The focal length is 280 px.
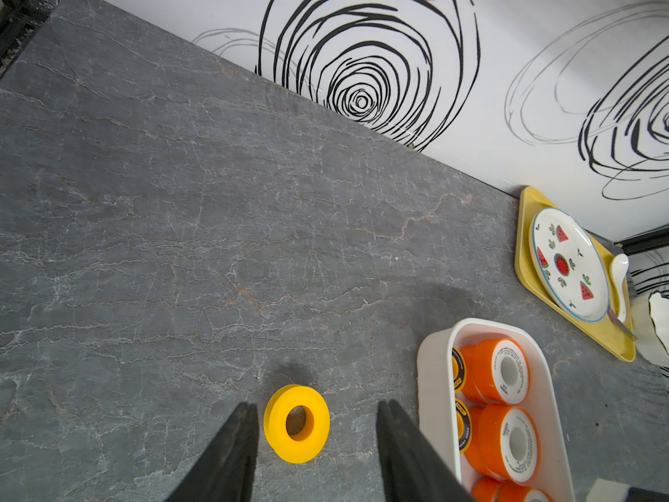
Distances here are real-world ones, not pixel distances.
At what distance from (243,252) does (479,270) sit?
369 mm

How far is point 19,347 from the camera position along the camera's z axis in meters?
0.200

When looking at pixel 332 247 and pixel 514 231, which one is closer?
pixel 332 247

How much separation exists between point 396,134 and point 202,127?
0.316m

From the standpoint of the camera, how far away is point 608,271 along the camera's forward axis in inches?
24.82

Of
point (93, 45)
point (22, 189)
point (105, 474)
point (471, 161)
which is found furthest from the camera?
point (471, 161)

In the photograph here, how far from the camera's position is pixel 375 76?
41.5cm

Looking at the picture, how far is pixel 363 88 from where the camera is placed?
43.0 centimetres

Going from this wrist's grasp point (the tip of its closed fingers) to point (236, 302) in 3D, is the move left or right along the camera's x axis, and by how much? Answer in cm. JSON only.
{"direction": "left", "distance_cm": 9.5}

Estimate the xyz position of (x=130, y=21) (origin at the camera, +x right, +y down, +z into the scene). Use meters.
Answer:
(-0.248, -0.260, 0.326)

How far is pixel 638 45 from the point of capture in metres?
0.378

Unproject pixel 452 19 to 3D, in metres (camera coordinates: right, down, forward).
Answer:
(0.142, -0.265, 0.355)

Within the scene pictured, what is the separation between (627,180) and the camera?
0.567m

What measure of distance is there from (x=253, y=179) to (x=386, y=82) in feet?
0.812

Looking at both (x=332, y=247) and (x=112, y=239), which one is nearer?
(x=112, y=239)

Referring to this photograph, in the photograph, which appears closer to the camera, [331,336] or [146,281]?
[146,281]

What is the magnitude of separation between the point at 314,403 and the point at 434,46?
432mm

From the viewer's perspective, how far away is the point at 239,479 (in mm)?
73

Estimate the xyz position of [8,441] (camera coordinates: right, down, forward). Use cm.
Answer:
(-23.3, 12.7, 18.3)

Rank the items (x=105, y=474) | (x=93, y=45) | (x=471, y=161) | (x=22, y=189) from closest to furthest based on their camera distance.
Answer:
(x=105, y=474)
(x=22, y=189)
(x=93, y=45)
(x=471, y=161)

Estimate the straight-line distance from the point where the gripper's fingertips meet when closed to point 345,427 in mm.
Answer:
232

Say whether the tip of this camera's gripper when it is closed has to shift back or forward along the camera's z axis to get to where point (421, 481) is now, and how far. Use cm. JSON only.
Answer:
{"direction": "back", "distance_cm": 3.4}

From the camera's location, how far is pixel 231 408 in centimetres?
25.1

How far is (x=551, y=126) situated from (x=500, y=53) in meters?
0.170

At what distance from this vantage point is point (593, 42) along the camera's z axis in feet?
1.234

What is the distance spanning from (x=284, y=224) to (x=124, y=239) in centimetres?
16.1

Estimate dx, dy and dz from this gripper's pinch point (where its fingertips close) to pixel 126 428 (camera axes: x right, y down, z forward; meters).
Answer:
(-0.162, 0.082, 0.119)
